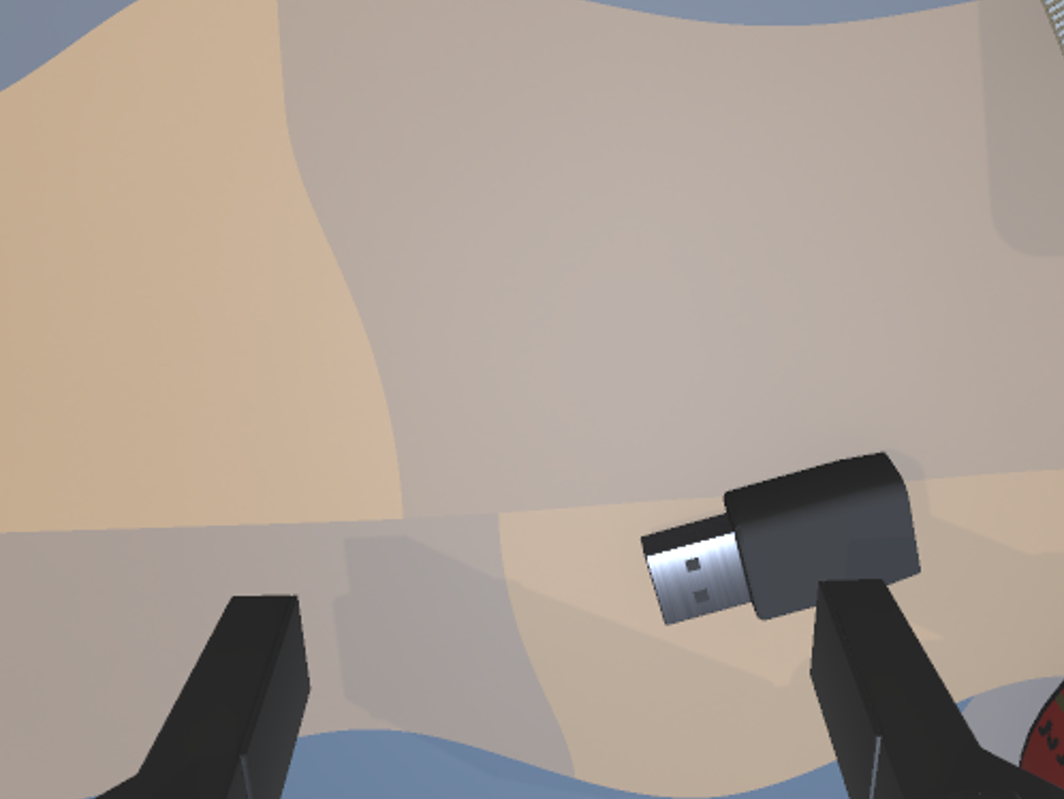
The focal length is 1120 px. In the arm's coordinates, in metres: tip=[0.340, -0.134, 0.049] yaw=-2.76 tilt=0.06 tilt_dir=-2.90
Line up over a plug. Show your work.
Plug: at (787, 541)
Where the gripper would land: (548, 528)
Gap right in the image ≈ 0.029 m
Gap up in the image ≈ 0.003 m
Image right, in the arm's axes = (cos(yaw), sin(yaw)) = (cos(-2.76), sin(-2.76)) = (-0.928, -0.372)
Image up, in the arm's axes = (-sin(yaw), cos(yaw)) = (0.372, -0.928)
Move = gap right × image right + gap up × image up = 0.029 × (-0.928, -0.372) + 0.003 × (0.372, -0.928) = (-0.026, -0.014) m
Target = tip + move = (0.340, -0.134) + (-0.026, -0.014) = (0.314, -0.148) m
Length of the move = √((-0.026)² + (-0.014)²) = 0.030 m
Lined up to begin with (within 0.02 m)? 0.030 ≥ 0.02, so no
